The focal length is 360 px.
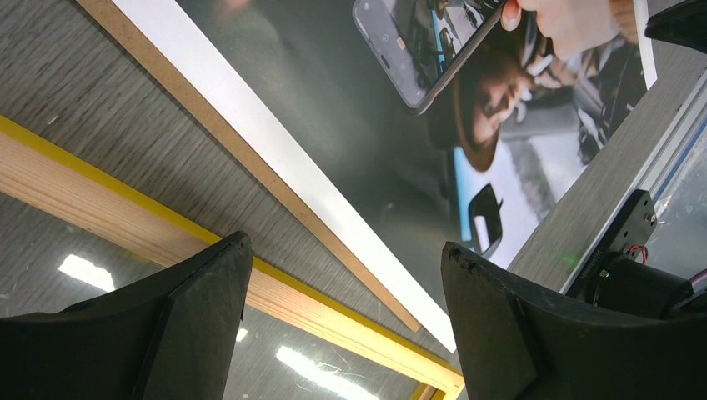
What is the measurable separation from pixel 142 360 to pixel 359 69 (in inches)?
5.78

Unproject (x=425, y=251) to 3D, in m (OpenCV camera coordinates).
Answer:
(0.046, 0.032, 0.229)

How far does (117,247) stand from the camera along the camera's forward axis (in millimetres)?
143

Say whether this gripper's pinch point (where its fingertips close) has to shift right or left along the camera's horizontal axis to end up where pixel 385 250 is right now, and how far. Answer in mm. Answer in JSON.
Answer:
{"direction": "right", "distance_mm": 22}

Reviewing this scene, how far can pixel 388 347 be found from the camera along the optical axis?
0.705 feet

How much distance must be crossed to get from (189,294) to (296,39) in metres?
0.12

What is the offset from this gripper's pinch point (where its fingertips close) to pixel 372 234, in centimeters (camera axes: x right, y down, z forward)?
(1.4, 0.1, 5.5)

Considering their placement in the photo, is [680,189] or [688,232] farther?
[688,232]

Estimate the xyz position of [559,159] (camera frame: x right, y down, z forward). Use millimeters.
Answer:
(159, -32, 277)

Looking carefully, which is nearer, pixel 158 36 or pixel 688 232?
pixel 158 36

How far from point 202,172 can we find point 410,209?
0.12 metres

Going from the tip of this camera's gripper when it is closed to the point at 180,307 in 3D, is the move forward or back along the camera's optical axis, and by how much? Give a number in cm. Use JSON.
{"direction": "back", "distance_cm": 6.3}

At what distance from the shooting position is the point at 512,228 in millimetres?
270

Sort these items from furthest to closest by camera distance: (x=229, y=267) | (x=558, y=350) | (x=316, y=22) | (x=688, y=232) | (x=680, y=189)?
(x=688, y=232)
(x=680, y=189)
(x=316, y=22)
(x=229, y=267)
(x=558, y=350)

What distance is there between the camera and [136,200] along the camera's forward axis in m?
0.14

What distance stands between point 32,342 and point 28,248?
10.9 cm

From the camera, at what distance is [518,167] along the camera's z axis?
0.25 meters

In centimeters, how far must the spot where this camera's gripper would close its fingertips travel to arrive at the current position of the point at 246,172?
5.5

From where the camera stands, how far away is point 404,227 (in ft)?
0.71

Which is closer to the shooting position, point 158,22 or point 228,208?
point 158,22

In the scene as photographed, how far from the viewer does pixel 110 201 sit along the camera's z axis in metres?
0.13

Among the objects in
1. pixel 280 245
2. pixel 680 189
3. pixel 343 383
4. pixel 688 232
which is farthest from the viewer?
pixel 688 232

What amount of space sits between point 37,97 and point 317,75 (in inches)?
4.02

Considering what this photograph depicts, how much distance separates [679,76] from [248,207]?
43.0cm

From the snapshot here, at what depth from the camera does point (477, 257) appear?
4.57 inches

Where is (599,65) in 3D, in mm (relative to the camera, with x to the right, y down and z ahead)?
(186, -103, 270)

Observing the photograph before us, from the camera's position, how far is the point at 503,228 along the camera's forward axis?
0.869ft
